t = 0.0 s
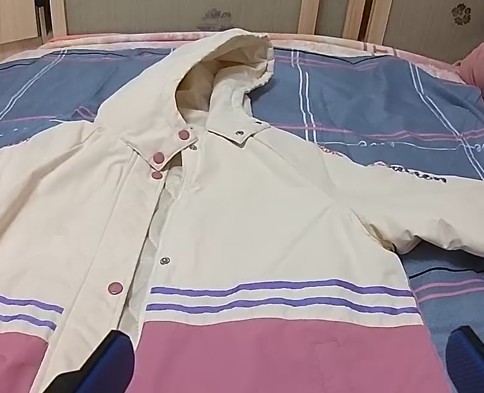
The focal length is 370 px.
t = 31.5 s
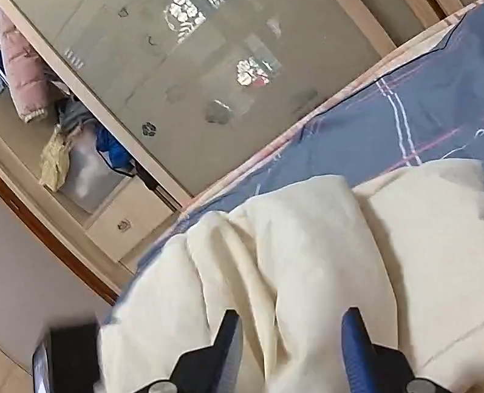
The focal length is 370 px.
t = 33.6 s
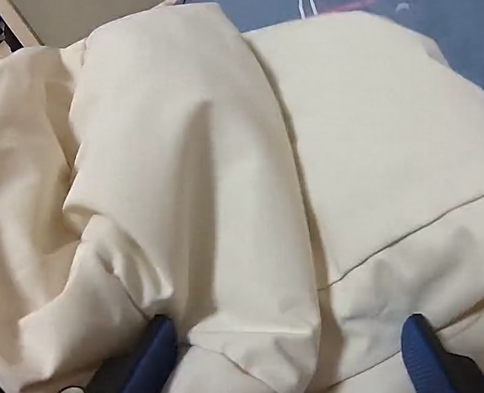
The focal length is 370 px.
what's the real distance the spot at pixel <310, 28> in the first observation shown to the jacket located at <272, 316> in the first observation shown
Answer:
97.5 cm
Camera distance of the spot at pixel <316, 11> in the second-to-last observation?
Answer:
86.6 cm
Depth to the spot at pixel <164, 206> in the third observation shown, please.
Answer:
10.3 cm
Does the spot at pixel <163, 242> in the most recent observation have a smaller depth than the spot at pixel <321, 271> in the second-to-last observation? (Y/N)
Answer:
Y
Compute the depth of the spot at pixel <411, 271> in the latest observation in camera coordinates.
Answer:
9.6 cm
